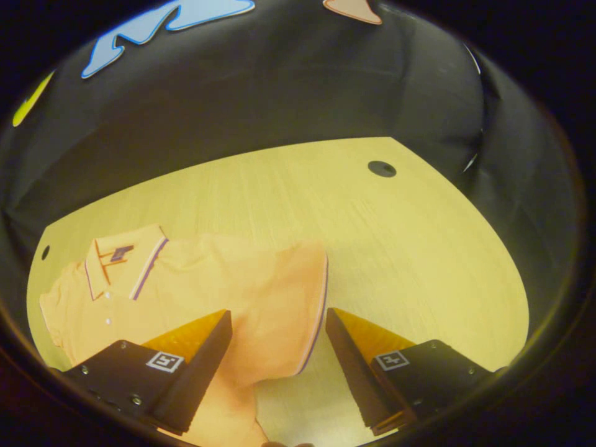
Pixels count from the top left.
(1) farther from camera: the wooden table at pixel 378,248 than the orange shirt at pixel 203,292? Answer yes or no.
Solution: yes
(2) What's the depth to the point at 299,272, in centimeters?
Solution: ~20.4 cm
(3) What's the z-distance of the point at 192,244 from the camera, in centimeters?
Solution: ~23.7 cm
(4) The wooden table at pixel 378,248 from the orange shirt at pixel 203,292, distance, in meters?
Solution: ~0.206 m
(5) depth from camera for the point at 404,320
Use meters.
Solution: ~0.155 m
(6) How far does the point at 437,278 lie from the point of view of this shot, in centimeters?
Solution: ~18.2 cm
